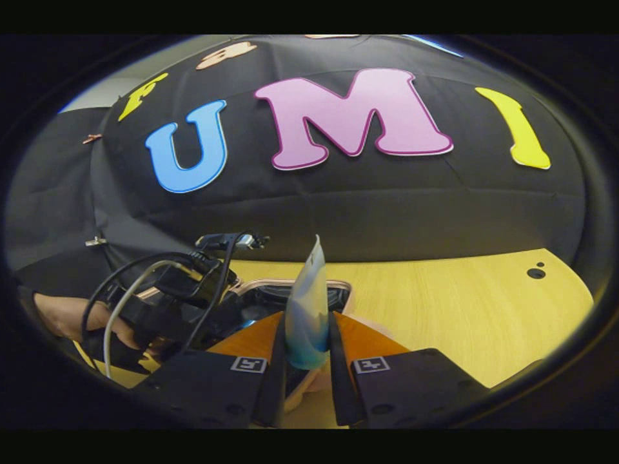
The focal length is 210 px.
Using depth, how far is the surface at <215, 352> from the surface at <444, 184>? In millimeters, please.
That's roughly 459 mm.
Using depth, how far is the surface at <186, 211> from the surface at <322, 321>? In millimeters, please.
That's roughly 596 mm.
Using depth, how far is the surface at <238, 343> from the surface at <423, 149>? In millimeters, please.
That's roughly 438 mm.
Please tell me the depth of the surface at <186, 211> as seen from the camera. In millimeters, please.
About 545 mm.
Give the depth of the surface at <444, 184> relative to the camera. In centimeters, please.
I'd say 34.7 cm.
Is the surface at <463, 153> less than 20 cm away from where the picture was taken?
no
